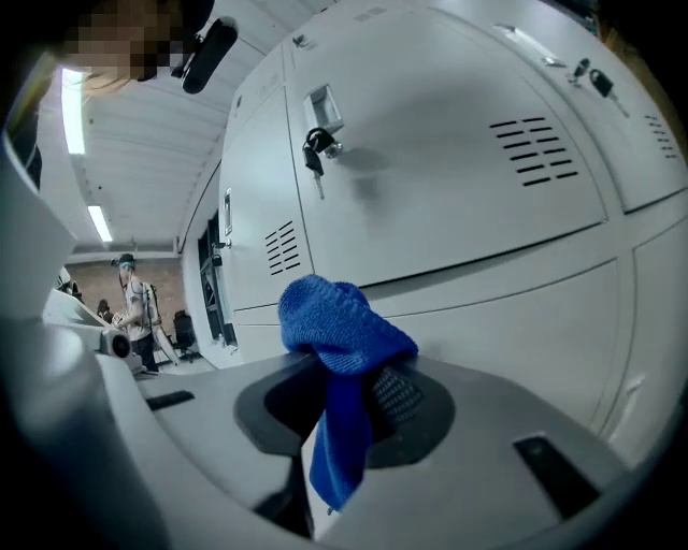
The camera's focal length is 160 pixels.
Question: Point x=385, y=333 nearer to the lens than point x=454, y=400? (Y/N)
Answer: N

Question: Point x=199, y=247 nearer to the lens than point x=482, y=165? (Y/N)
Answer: N

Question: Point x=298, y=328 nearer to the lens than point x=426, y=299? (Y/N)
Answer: Y

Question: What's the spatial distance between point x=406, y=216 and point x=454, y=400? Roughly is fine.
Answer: about 0.12 m

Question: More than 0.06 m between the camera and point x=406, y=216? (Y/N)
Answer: Y

